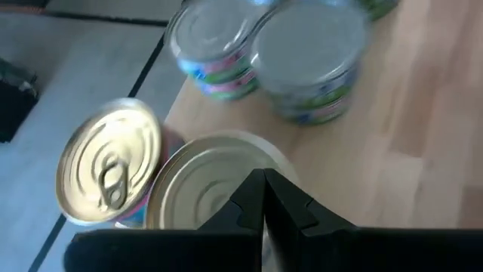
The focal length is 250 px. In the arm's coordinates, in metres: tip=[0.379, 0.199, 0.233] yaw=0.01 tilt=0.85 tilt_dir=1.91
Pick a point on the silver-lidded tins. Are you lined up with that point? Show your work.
Silver-lidded tins: pixel (313, 41)
Spot straight below the gripper: (317, 228)
Error right in the picture ≈ 0.030 m
Error up in the picture ≈ 0.099 m
Picture right, in the arm's axes = (cos(yaw), sin(yaw)) = (cos(0.01), sin(0.01)) = (1.000, 0.010)
Picture up, in the arm's axes = (-sin(yaw), cos(yaw)) = (-0.010, 1.000)
Move = error right * picture right + error up * picture up = 0.030 * (1.000, 0.010) + 0.099 * (-0.010, 1.000) = (0.029, 0.099) m
Target = tip + move = (0.379, 0.199) + (0.029, 0.099) = (0.408, 0.298) m
Length of the move = sqrt(0.029^2 + 0.099^2) = 0.103 m
Lined up (within 0.02 m)? 0.103 >= 0.02, so no
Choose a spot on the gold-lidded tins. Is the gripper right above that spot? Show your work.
Gold-lidded tins: pixel (113, 163)
Spot straight below the gripper: (317, 228)
Error right in the picture ≈ -0.105 m
Error up in the picture ≈ 0.024 m
Picture right, in the arm's axes = (cos(yaw), sin(yaw)) = (cos(0.01), sin(0.01)) = (1.000, 0.010)
Picture up, in the arm's axes = (-sin(yaw), cos(yaw)) = (-0.010, 1.000)
Move = error right * picture right + error up * picture up = -0.105 * (1.000, 0.010) + 0.024 * (-0.010, 1.000) = (-0.105, 0.023) m
Target = tip + move = (0.379, 0.199) + (-0.105, 0.023) = (0.274, 0.222) m
Length of the move = sqrt((-0.105)^2 + 0.023^2) = 0.107 m
Lined up (within 0.02 m)? 0.107 >= 0.02, so no
